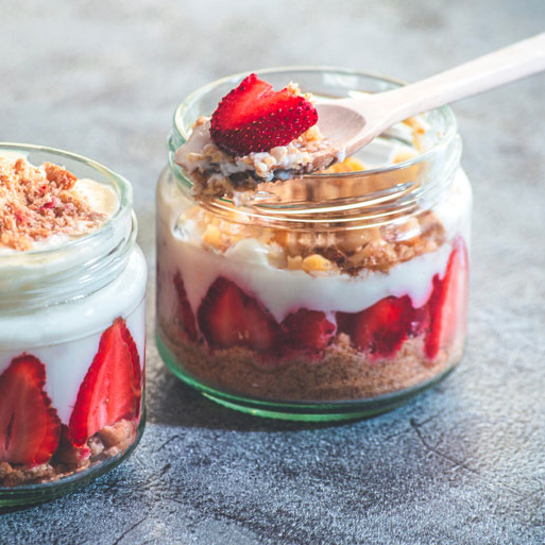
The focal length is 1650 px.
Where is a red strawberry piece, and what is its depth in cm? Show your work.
Pixel: (108, 385)
Edge pixels: (83, 444), (126, 325)
Span in pixels = sqrt((126 - 83)^2 + (444 - 325)^2) = 127 px
Physical span ≈ 3.2 cm
Distance from the camera = focal length * physical span / span in pixels = 1650 * 3.2 / 127 = 41.6 cm
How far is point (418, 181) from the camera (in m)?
0.442
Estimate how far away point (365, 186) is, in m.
0.434
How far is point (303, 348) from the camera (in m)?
0.446
